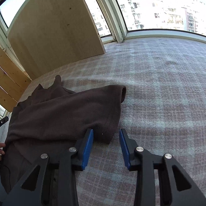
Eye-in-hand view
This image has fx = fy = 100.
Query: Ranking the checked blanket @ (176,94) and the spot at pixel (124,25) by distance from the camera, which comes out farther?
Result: The spot at pixel (124,25).
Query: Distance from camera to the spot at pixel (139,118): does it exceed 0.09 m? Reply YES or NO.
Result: YES.
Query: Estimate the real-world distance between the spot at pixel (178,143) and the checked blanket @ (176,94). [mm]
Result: About 80 mm.
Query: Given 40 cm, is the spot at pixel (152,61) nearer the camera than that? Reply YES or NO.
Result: YES.
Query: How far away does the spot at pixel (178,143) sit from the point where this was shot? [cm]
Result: About 8.5 cm.
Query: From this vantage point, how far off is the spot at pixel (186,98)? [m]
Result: About 0.114 m.
